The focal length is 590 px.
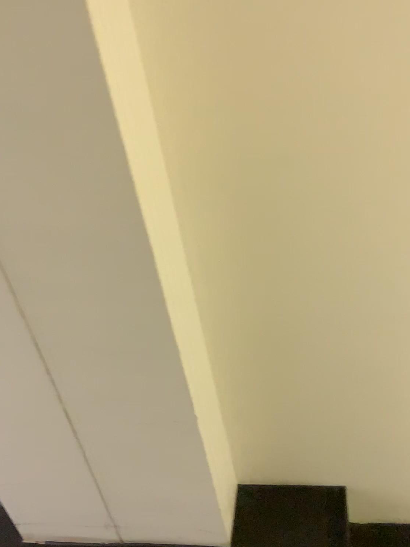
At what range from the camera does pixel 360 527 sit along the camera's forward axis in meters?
1.63

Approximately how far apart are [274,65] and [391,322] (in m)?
0.59

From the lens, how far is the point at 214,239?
3.92 feet

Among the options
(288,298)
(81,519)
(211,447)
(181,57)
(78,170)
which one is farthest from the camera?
(81,519)

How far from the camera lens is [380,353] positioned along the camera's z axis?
130cm

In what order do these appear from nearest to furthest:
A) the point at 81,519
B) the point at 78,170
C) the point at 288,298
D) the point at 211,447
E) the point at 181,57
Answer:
the point at 78,170, the point at 181,57, the point at 288,298, the point at 211,447, the point at 81,519

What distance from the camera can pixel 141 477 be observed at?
1.37 metres

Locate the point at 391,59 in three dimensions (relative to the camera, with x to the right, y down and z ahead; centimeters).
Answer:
(30, -34, 96)

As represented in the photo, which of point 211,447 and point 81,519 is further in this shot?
point 81,519

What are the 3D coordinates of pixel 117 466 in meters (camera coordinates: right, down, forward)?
(-0.20, 0.45, 1.36)

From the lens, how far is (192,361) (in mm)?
1246

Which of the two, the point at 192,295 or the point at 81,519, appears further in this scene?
the point at 81,519

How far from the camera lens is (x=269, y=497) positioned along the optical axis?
157 centimetres

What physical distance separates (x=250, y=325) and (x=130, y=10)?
2.22 ft

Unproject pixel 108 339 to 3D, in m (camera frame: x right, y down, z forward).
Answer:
(-0.18, 0.13, 1.13)

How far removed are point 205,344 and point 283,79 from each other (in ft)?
2.02

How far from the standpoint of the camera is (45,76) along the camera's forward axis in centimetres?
85

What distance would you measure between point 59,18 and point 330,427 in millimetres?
1099

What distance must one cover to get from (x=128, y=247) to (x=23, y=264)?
203 millimetres

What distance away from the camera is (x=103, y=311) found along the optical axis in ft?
3.59

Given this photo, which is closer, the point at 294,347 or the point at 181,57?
the point at 181,57

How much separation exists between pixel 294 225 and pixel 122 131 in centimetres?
41

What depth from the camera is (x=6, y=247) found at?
1040 millimetres
